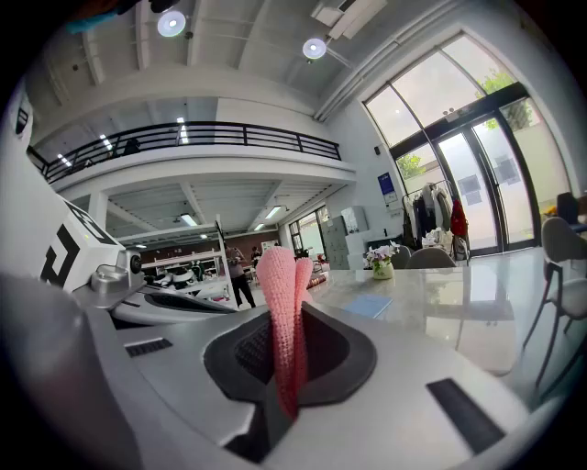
range to pixel column 313, row 228 = 5.15 m
pixel column 190, row 195 distance from pixel column 404, row 150 = 4.85 m
deeper object, pixel column 190, row 195 vs pixel column 356, row 182 = pixel column 356, row 182
pixel column 306, row 270 camera depth = 0.11 m
pixel column 359, row 305 camera distance = 0.49 m
pixel column 404, row 150 or pixel column 282, row 293 nearer camera = pixel column 282, row 293
